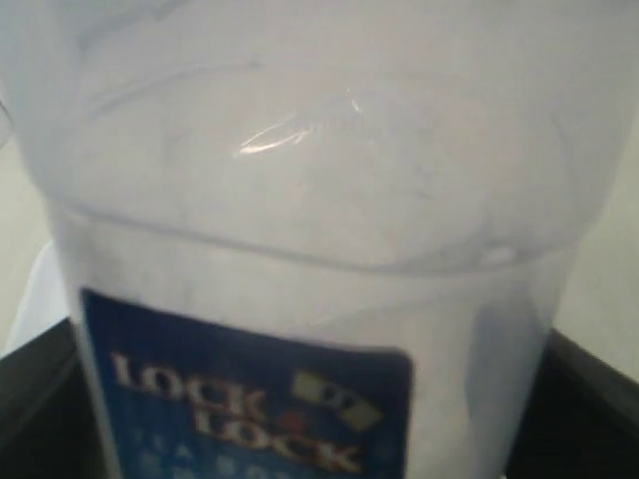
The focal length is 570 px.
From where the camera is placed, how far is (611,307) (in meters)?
0.200

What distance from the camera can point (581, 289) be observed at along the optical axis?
8.25 inches

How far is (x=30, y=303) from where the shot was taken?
0.361m

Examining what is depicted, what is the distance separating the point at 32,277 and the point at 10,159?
309 mm

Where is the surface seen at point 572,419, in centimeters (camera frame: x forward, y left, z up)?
(8.5, -3.7, -2.6)

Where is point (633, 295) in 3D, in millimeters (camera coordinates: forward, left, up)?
(200, -109, -19)

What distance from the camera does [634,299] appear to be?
0.199 metres

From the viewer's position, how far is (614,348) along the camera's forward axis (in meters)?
0.190

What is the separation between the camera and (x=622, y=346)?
0.189m

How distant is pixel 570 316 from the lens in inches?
8.01

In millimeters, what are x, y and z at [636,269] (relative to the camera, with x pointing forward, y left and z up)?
(207, -113, -10)

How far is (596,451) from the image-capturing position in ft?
0.266

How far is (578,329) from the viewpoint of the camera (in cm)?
19.8
